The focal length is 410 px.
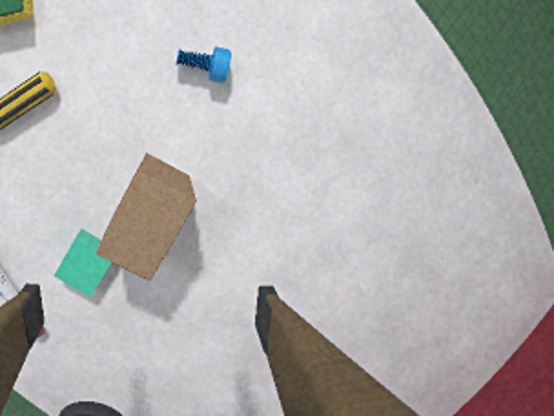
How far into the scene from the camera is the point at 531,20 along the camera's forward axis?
1.351 m

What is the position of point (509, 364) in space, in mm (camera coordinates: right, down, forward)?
(389, 247, 560)

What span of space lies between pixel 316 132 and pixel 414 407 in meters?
0.427

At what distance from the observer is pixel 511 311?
0.533 m

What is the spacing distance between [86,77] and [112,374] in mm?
315

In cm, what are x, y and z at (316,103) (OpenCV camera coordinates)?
(3.9, -9.7, 37.3)

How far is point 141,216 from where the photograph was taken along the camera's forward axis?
10.33 inches

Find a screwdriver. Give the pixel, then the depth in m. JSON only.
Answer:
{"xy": [15, 104], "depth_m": 0.280}

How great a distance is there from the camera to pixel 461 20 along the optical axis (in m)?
1.260

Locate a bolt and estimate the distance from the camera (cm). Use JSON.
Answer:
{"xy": [208, 62], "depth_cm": 31.7}

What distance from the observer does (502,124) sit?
4.623 ft

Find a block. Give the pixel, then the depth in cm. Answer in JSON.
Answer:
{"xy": [82, 263], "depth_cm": 33.1}

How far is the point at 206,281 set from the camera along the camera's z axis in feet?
1.286

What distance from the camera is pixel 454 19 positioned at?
1.250m

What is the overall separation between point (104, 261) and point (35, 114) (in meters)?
0.150

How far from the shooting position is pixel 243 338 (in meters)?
0.421

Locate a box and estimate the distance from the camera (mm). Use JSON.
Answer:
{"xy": [148, 218], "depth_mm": 264}
